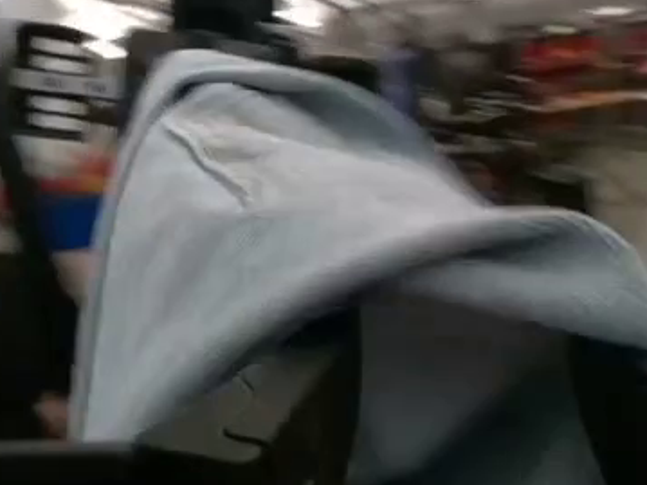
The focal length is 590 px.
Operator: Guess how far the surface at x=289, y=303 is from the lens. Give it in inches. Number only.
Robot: 3.5
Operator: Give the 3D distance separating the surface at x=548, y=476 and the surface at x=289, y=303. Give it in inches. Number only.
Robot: 2.3
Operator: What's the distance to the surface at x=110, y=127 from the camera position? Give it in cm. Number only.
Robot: 31.6
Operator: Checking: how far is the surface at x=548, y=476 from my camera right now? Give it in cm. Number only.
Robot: 10.1
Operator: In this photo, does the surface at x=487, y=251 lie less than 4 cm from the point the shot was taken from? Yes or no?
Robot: No.
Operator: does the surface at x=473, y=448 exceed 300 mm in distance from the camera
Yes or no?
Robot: No.
